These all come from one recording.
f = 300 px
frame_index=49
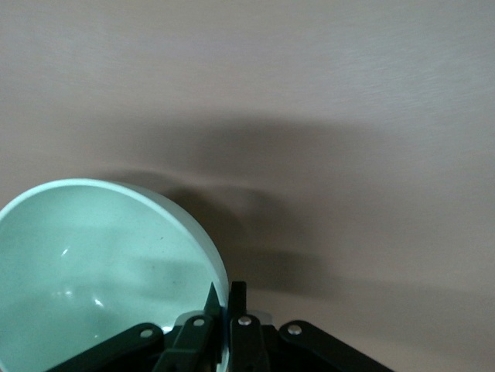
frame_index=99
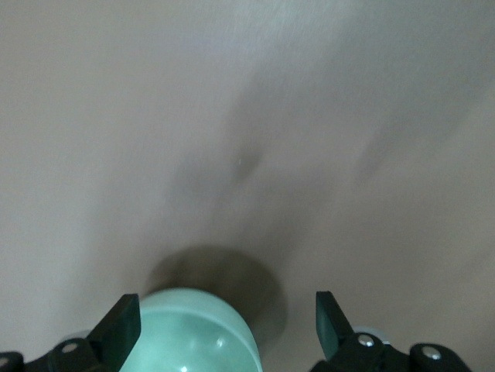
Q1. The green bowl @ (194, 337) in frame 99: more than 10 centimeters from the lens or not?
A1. yes

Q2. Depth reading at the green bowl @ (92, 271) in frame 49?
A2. 17.7 centimeters.

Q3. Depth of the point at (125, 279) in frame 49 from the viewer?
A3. Maybe 18.3 centimeters.

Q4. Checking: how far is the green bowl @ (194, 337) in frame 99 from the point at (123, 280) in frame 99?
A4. Best guess: 8.4 centimeters.

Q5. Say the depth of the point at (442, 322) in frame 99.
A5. Roughly 26.0 centimeters.

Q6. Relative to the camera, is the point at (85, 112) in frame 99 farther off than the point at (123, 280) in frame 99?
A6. no

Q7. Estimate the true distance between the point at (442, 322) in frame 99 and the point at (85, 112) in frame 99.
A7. Approximately 34.9 centimeters.

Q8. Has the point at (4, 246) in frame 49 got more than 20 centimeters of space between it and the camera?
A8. no

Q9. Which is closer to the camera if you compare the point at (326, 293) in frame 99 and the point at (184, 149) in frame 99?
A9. The point at (326, 293) in frame 99 is closer.

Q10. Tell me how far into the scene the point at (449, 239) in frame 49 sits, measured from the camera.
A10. Roughly 16.0 centimeters from the viewpoint.

